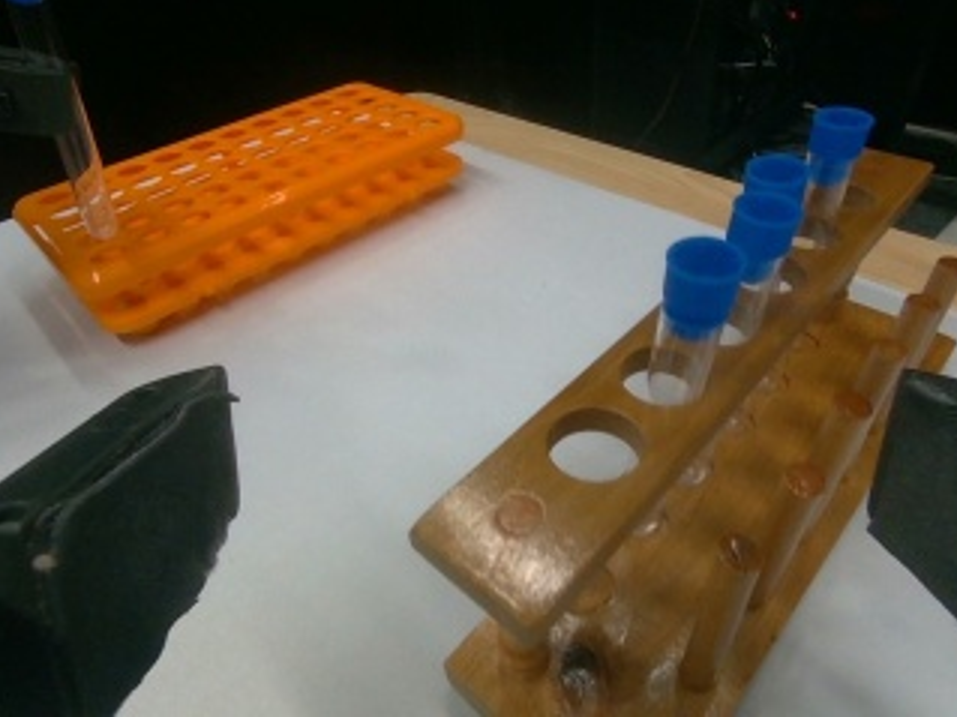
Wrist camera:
- Planning a pinch grasp on the blue-capped test tube at (703, 259): how wide is it? Use a full sentence.
- The real width of the blue-capped test tube at (703, 259) is roughly 1.3 centimeters.
- Please identify which of the blue-capped test tube at (703, 259) and the orange rack at (253, 193) is nearest the camera. Use a full sentence.
- Of the blue-capped test tube at (703, 259) and the orange rack at (253, 193), the one in front from the camera's view is the blue-capped test tube.
